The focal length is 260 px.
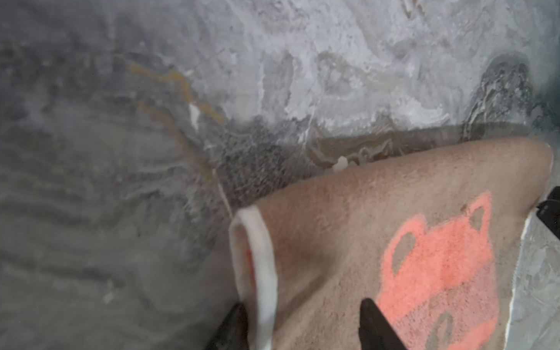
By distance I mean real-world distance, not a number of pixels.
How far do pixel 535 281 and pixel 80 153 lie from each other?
17.05 inches

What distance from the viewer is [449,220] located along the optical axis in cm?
14.8

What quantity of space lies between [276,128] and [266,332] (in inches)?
2.66

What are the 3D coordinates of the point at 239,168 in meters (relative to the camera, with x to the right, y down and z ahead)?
(-0.014, -0.002, 0.091)

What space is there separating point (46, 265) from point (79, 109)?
0.124 feet

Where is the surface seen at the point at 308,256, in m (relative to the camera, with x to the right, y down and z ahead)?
(0.011, 0.028, 0.095)

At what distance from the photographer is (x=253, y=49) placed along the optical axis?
8.6cm

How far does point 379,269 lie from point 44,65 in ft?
0.45

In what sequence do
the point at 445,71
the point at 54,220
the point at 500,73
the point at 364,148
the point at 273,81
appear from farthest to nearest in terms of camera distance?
the point at 500,73 > the point at 445,71 > the point at 364,148 > the point at 273,81 > the point at 54,220

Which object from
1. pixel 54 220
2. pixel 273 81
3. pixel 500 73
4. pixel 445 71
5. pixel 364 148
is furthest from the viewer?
pixel 500 73

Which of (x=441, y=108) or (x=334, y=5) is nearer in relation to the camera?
(x=334, y=5)

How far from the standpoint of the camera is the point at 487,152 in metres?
0.15

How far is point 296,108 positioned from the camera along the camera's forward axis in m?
0.10

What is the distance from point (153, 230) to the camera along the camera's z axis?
0.08m

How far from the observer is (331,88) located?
10.3cm

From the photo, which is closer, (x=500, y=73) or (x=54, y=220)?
(x=54, y=220)

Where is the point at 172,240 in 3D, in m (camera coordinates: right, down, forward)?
(-0.033, 0.019, 0.084)

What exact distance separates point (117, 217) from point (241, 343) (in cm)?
5.3

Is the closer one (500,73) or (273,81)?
(273,81)

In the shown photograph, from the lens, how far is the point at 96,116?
71mm

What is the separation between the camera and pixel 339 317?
0.12 meters

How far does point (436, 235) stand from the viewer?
14.4cm

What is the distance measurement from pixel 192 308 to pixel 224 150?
51 mm
